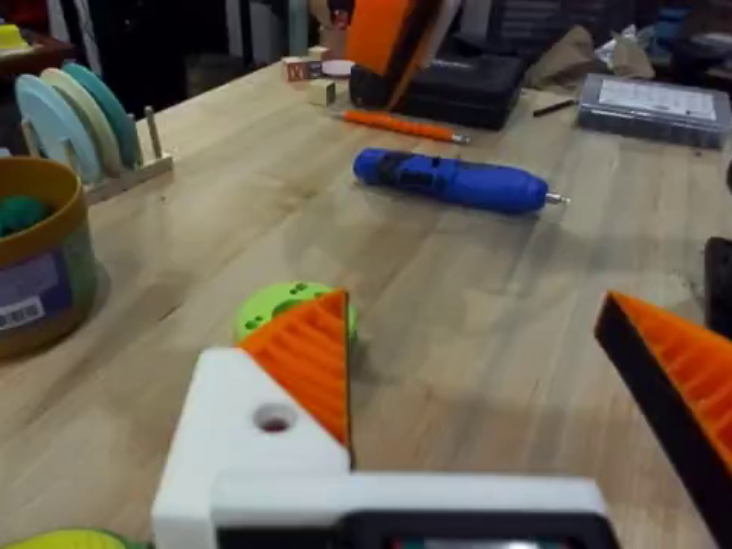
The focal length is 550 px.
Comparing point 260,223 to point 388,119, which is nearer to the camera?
point 260,223

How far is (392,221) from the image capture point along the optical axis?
1.871 ft

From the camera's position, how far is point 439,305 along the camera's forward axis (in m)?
0.460

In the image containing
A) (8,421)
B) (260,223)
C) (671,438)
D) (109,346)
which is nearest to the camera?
(671,438)

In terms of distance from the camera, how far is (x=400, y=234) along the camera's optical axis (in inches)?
21.69

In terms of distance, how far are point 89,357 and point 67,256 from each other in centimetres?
7.4

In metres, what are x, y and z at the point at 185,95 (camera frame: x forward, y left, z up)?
(2.705, 0.887, 0.879)

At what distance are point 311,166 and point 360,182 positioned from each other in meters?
0.071

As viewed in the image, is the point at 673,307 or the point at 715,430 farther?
the point at 673,307

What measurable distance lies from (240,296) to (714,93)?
0.812 metres

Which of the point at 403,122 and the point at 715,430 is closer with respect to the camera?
the point at 715,430

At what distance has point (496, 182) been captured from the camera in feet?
1.875

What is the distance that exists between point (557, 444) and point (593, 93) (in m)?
0.646

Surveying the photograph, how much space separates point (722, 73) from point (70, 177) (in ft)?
4.366

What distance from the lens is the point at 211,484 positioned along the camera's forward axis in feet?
0.368

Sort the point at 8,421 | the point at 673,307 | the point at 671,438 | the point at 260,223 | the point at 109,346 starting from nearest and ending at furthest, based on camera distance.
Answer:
the point at 671,438 < the point at 8,421 < the point at 109,346 < the point at 673,307 < the point at 260,223

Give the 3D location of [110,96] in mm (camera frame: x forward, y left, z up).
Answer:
(569, 265, 184)

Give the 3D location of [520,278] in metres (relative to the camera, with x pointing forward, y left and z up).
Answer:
(0.496, -0.136, -0.003)

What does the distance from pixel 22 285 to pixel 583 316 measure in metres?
0.415

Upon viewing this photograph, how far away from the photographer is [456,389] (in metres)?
0.385

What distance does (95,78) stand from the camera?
0.564m

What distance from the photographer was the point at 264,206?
585 millimetres

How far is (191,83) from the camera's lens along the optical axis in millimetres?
2617
